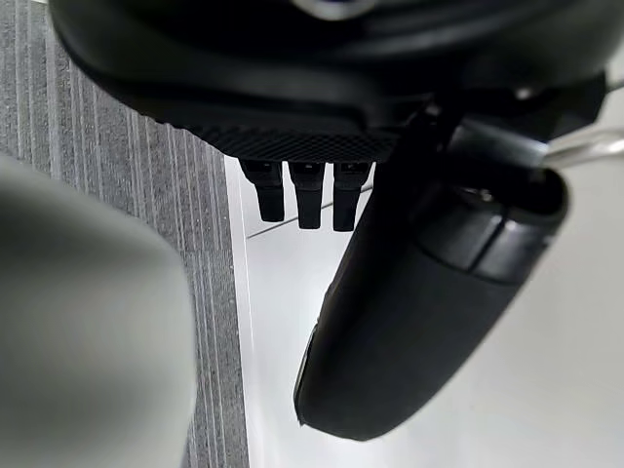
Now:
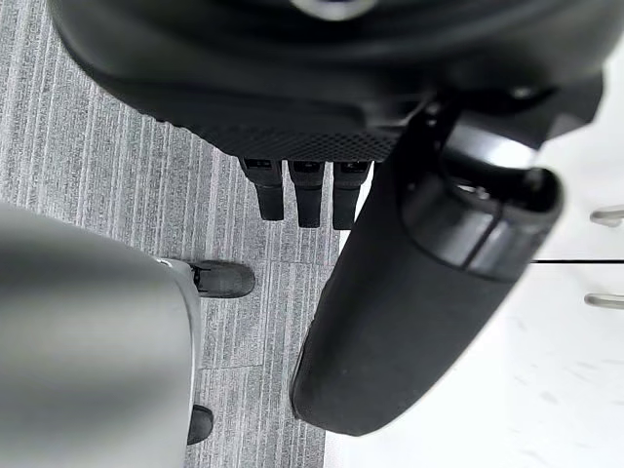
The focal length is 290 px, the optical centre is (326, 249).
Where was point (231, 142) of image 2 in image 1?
on the gripper
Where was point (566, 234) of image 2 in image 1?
hidden
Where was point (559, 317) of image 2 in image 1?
hidden
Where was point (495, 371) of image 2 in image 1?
hidden
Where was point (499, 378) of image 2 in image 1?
hidden
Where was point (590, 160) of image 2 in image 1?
hidden
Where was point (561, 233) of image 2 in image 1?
hidden
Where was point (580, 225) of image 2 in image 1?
hidden
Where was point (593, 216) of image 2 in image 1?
hidden
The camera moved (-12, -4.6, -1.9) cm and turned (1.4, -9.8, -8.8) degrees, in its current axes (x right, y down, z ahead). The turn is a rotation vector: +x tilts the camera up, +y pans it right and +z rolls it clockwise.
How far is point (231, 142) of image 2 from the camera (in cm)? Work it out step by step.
In image 1: it moves with the camera, so can't triangulate
Estimated depth: about 8.0 cm
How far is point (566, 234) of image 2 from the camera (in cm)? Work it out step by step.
In image 1: hidden, so can't triangulate
Estimated depth: about 24.0 cm
